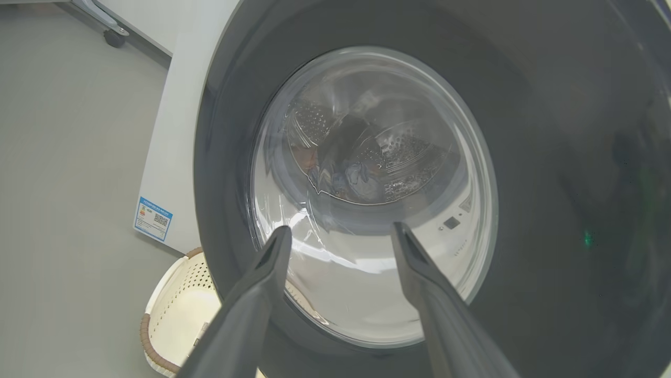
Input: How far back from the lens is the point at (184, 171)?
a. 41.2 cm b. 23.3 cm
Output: a. 41.2 cm
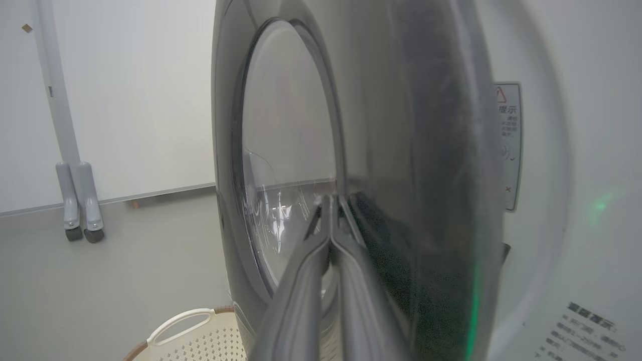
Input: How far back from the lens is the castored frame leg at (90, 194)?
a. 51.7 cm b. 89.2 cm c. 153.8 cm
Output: b. 89.2 cm
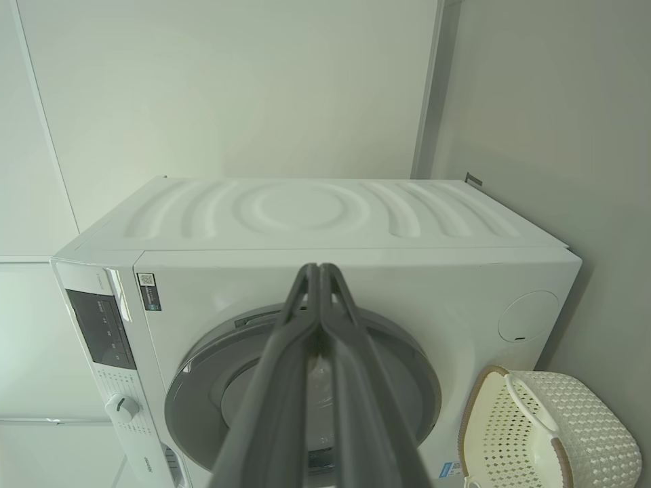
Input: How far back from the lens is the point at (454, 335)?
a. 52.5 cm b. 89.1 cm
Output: a. 52.5 cm
